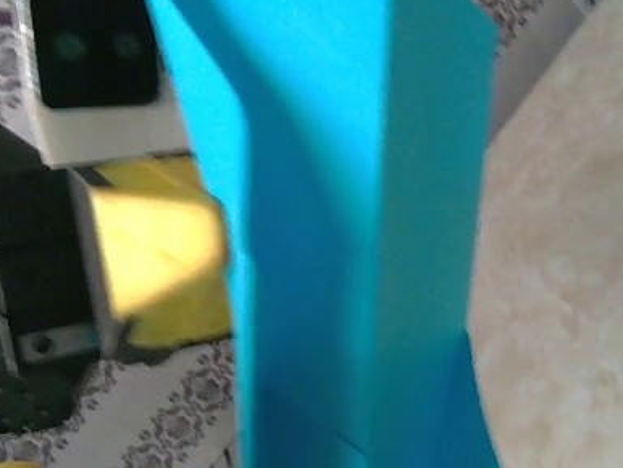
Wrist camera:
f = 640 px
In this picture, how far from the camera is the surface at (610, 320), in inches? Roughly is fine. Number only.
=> 17
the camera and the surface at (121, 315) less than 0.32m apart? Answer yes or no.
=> Yes
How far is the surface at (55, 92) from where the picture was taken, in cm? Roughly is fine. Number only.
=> 21
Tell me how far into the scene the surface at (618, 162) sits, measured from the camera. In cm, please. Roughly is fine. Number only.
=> 54
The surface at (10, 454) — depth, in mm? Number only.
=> 746
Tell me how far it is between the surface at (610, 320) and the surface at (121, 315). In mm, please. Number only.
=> 381
